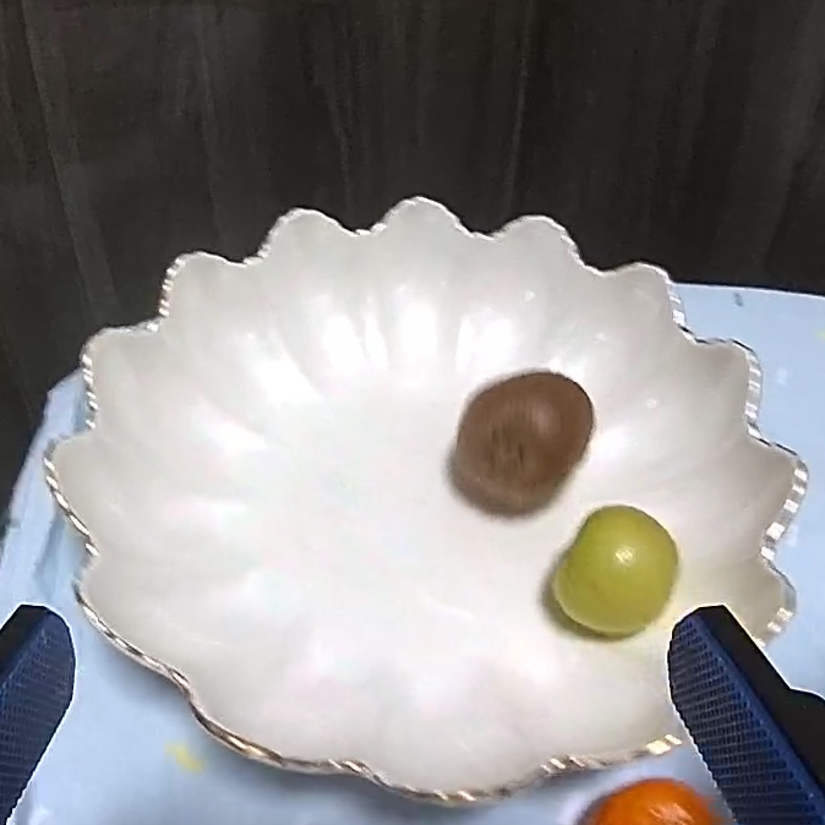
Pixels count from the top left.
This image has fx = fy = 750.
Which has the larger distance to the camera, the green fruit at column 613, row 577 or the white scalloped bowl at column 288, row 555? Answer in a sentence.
Between the green fruit at column 613, row 577 and the white scalloped bowl at column 288, row 555, the one lying at greater depth is the white scalloped bowl.

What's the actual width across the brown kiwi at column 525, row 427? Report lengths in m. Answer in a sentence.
A gripper closing on the brown kiwi at column 525, row 427 needs an opening of about 0.051m.

